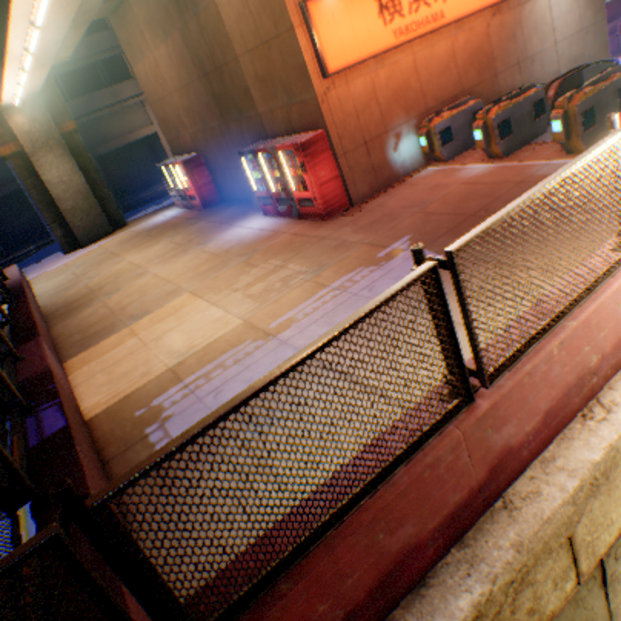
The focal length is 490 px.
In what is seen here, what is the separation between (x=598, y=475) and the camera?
4.08 meters

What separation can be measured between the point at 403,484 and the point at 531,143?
10.9 meters

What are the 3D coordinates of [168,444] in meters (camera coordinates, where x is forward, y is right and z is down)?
(2.46, -0.71, 0.66)

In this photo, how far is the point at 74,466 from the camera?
492 centimetres

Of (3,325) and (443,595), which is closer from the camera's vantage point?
(443,595)

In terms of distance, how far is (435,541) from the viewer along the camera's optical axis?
3694 mm

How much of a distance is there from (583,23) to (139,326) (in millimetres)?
16904

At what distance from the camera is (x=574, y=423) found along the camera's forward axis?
4.38 metres

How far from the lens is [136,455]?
6427 mm

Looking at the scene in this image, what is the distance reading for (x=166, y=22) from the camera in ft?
49.9

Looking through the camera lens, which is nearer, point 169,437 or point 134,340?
point 169,437

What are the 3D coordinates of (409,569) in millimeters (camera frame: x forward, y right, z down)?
(3592, 701, 1828)

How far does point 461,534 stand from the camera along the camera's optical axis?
12.6 feet

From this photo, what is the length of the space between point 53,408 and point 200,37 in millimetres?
12095

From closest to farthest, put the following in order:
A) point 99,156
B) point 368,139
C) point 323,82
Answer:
point 323,82 → point 368,139 → point 99,156

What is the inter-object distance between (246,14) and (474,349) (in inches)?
449

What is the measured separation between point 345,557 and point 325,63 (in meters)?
10.6

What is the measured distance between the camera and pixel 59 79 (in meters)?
29.1

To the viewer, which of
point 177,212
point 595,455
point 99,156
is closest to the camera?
point 595,455

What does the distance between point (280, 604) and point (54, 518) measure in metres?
2.44

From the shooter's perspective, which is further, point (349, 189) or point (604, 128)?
point (349, 189)

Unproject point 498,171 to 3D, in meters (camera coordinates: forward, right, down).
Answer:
(10.93, 4.21, -3.14)

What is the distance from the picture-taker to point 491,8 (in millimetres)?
13348
